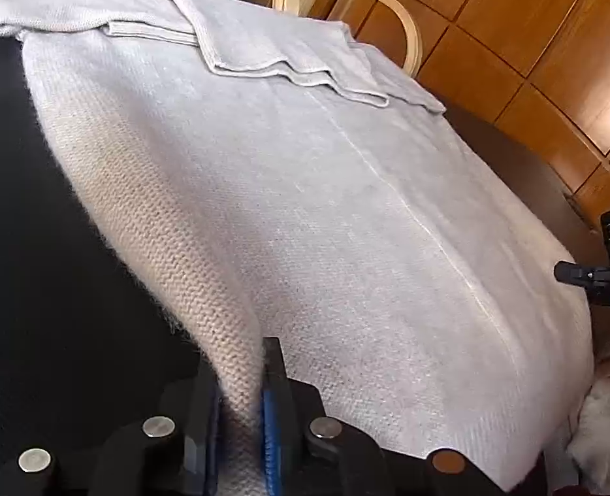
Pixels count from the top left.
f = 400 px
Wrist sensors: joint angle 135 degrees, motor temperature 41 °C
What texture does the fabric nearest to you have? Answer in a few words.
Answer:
A fuzzy knit texture
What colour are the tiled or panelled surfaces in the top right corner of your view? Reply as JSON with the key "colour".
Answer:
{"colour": "brown"}
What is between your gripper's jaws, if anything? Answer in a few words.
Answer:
The edge of a knitted garment
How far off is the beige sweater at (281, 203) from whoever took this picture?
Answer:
7.8 inches.
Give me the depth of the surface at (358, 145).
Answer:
11.3 inches.
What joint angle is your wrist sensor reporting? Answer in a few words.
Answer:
135 degrees
